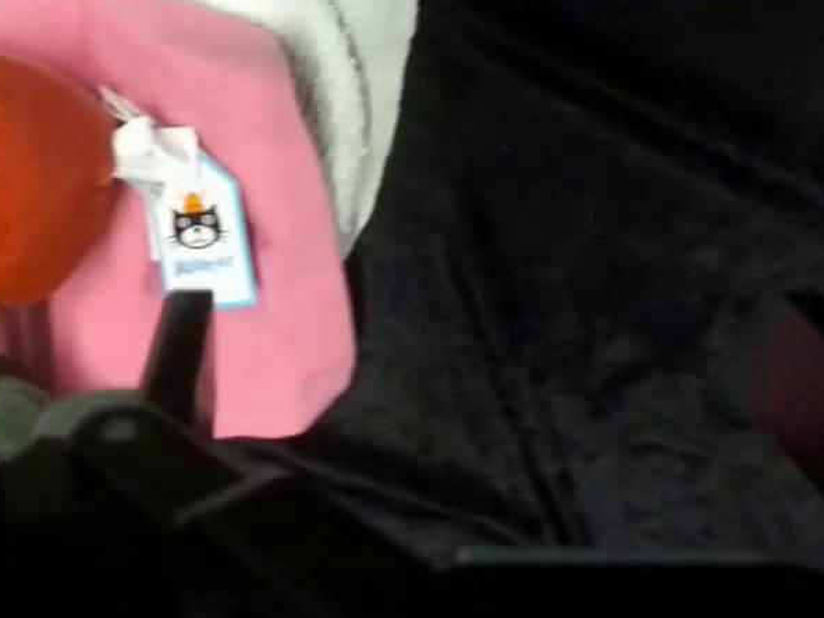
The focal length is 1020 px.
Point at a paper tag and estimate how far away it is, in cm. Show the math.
Location: (199, 235)
Opposite edges: (152, 242), (246, 226)
Size in the image = sqrt((246 - 152)^2 + (242 - 226)^2) = 95 px
Real size: about 3.1 cm
Distance from the camera = focal length * real size / size in the image = 1020 * 3.1 / 95 = 33.3 cm
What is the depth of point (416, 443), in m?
0.392
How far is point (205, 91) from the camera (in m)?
0.315
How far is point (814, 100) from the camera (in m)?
0.349
